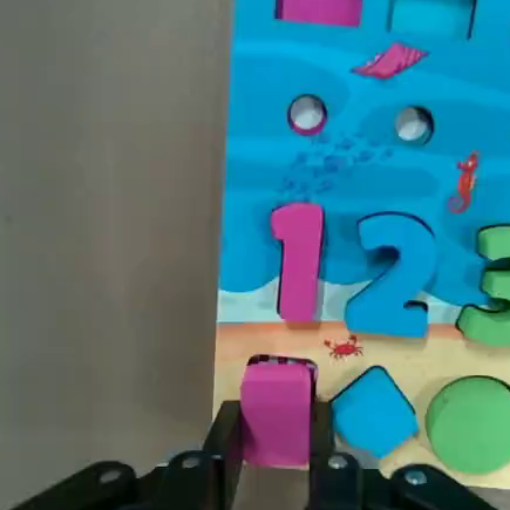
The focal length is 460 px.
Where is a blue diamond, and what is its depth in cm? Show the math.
Pixel: (369, 414)
Edges: (348, 385), (397, 448)
Size in the image = √((397 - 348)² + (448 - 385)²) = 80 px
True size ≈ 2.8 cm
Depth = focal length × true size / size in the image = 460 × 2.8 / 80 = 16.1 cm
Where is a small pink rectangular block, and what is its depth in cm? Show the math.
Pixel: (274, 399)
Edges: (272, 467), (280, 356)
Size in the image = √((280 - 272)² + (467 - 356)²) = 111 px
True size ≈ 3.6 cm
Depth = focal length × true size / size in the image = 460 × 3.6 / 111 = 14.9 cm
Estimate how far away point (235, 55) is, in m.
0.129
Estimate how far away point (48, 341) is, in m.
0.162
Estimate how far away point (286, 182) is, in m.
0.137
